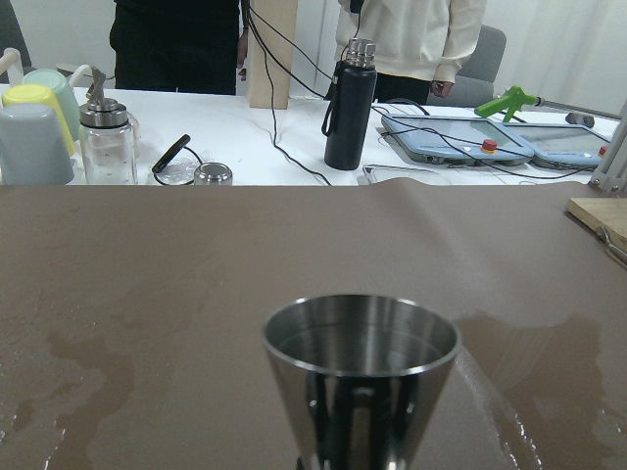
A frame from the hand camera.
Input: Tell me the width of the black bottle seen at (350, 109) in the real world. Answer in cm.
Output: 7.0cm
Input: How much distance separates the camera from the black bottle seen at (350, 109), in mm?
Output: 804mm
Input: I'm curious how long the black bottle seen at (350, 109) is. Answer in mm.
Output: 229mm
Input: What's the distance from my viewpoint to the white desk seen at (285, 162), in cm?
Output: 86.2cm
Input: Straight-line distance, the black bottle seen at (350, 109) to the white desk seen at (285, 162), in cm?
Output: 15.6cm
